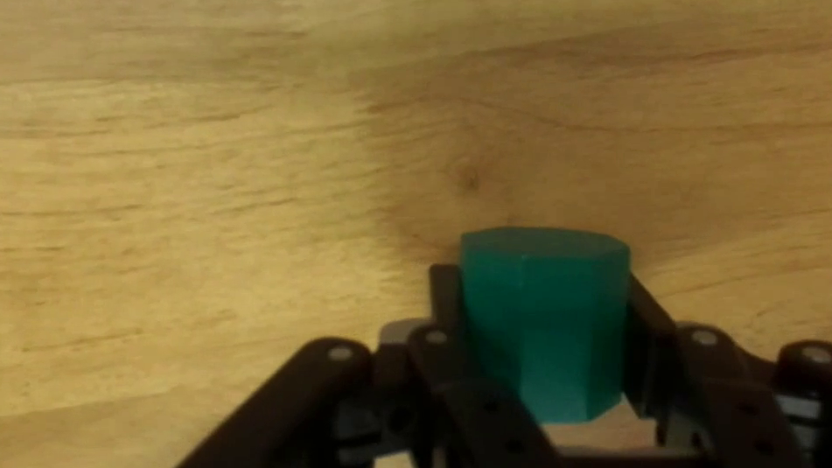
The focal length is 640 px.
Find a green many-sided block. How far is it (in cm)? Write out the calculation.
Pixel: (549, 335)
Edge pixels: (468, 326), (625, 326)
Span in pixels = 625 − 468 = 157 px
True span ≈ 3.4 cm
Distance from the camera = focal length × true span / span in pixels = 640 × 3.4 / 157 = 13.9 cm
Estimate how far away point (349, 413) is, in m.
0.11
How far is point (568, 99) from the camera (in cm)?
16.3
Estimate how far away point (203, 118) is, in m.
0.16
